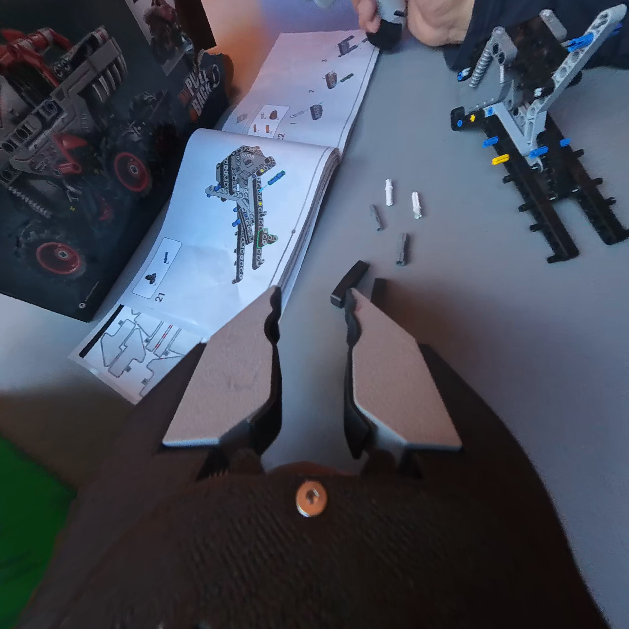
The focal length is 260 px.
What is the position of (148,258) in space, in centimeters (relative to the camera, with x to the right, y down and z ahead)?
(-14.2, -4.8, 22.6)

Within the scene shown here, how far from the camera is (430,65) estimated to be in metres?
0.263

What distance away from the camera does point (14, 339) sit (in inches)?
8.56

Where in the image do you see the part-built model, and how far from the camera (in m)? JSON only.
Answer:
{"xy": [531, 136], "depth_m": 0.186}

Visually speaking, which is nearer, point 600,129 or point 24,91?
point 24,91

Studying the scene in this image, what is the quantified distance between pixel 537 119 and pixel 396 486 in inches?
9.68

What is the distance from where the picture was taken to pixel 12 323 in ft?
0.734

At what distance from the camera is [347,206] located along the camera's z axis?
0.716ft

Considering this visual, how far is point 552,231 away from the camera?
0.174 metres

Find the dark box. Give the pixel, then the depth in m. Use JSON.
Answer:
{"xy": [68, 153], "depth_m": 0.170}

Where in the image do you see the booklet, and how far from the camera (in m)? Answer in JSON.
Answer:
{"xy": [238, 204], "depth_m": 0.213}

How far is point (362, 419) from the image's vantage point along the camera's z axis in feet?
0.227

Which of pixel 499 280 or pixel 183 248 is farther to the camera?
pixel 183 248

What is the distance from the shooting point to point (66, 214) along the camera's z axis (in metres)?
0.178

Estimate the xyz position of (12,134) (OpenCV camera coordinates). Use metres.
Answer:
(-0.167, -0.099, 0.145)

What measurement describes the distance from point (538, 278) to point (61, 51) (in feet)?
1.065

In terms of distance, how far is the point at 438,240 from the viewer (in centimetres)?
19.6

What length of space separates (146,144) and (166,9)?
99mm

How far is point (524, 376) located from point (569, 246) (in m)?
0.091

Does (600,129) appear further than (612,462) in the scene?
Yes
